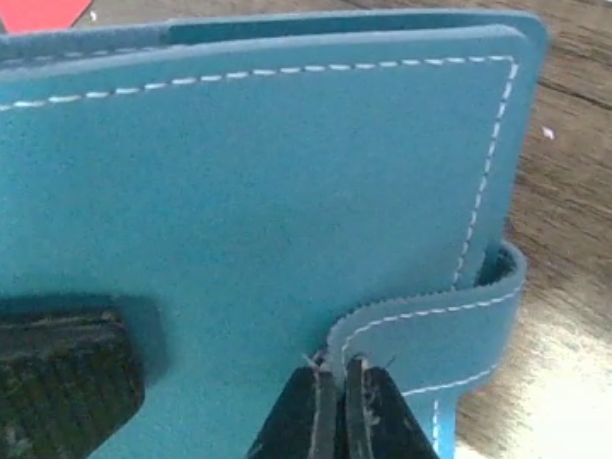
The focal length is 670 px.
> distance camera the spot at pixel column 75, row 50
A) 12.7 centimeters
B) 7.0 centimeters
B) 7.0 centimeters
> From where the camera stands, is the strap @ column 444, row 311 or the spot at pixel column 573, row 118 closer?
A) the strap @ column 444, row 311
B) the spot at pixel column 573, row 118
A) the strap @ column 444, row 311
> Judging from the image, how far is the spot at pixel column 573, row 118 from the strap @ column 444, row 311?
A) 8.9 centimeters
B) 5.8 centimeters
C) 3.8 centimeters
B) 5.8 centimeters
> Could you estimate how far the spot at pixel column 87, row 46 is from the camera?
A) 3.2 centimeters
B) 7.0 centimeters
B) 7.0 centimeters
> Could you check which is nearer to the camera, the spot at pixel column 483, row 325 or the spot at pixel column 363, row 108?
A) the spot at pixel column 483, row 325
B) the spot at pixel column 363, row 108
B) the spot at pixel column 363, row 108
